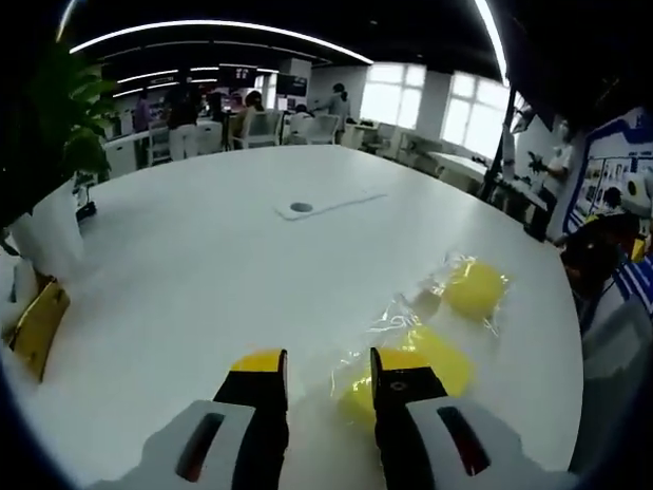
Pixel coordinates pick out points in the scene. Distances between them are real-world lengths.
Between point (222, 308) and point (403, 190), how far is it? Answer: 0.56 m
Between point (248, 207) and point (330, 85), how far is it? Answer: 6.80 m
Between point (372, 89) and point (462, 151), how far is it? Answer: 2.77 m
